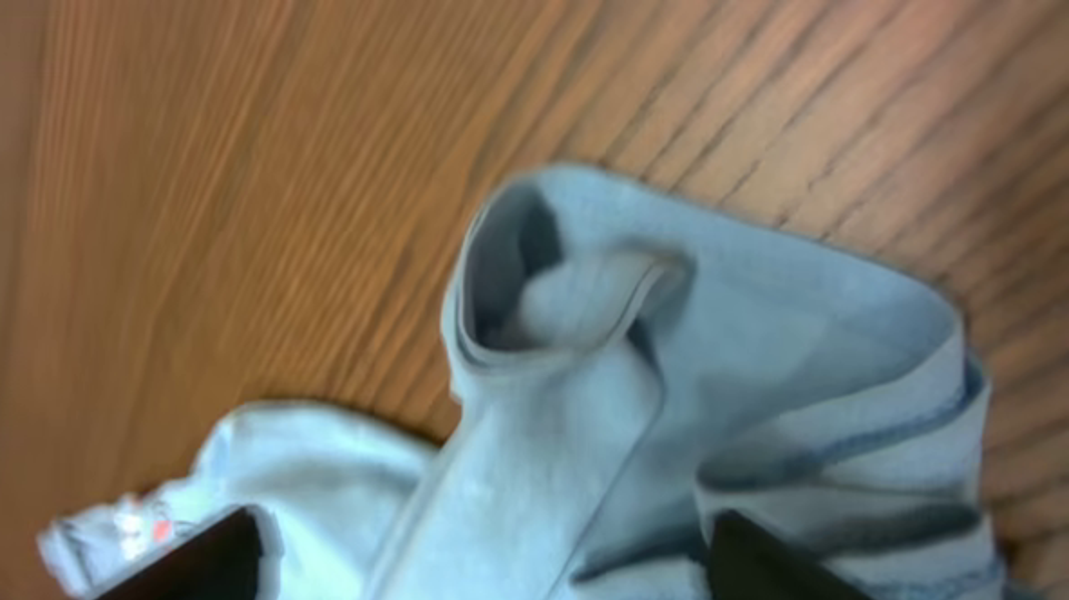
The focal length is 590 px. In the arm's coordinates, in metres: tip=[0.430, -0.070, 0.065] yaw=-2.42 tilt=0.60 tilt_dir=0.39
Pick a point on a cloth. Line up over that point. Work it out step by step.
Cloth: at (704, 367)
Spot straight below the gripper: (610, 426)
Error right in the image ≈ 0.017 m
Error up in the image ≈ 0.013 m
Image right, in the arm's axes = (cos(yaw), sin(yaw)) = (cos(-2.42), sin(-2.42)) = (-0.751, -0.661)
Image up, in the arm's axes = (-sin(yaw), cos(yaw)) = (0.661, -0.751)
Move = error right × image right + error up × image up = 0.017 × (-0.751, -0.661) + 0.013 × (0.661, -0.751) = (-0.004, -0.021) m
Goal = tip + move = (0.430, -0.070) + (-0.004, -0.021) = (0.426, -0.091) m
Length of the move = √((-0.004)² + (-0.021)²) = 0.021 m
Already lined up (within 0.02 m)? 0.021 ≥ 0.02, so no
